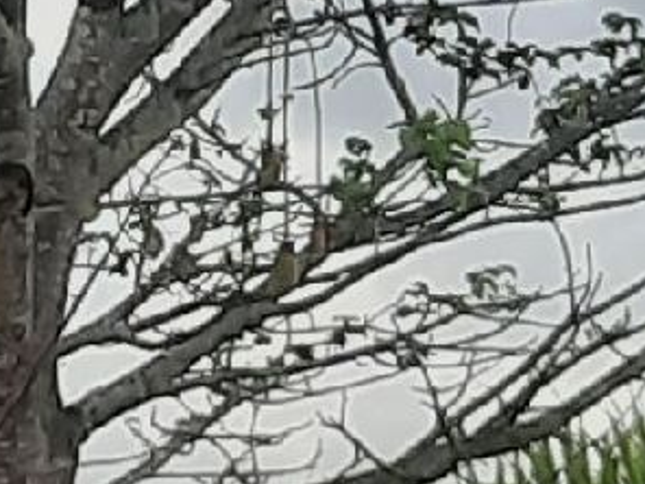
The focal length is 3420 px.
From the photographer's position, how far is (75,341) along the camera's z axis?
5.78m

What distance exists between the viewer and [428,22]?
6199 millimetres

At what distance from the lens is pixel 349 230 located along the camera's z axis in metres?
5.79

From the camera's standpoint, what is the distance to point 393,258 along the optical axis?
19.2 feet

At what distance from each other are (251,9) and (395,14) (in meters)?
0.28

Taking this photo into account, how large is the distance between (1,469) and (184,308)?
0.43m

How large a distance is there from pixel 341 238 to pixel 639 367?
1.93 ft

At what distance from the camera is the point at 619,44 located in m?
6.15

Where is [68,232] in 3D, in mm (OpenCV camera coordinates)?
(-436, -17, 5851)

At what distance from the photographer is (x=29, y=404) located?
18.7ft

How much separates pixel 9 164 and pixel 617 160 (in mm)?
1105

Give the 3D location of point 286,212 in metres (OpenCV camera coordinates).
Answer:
(-0.06, -0.05, 5.92)

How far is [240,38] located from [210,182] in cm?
28

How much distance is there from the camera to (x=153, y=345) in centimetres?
586

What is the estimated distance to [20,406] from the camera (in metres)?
5.68

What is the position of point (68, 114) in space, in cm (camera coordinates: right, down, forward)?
(-44, -22, 592)

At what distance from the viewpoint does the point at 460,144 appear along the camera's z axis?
16.9ft

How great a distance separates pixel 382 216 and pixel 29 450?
72cm
